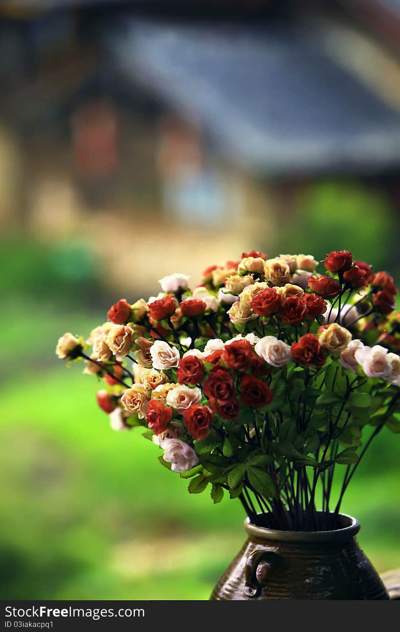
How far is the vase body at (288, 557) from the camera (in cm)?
151.1
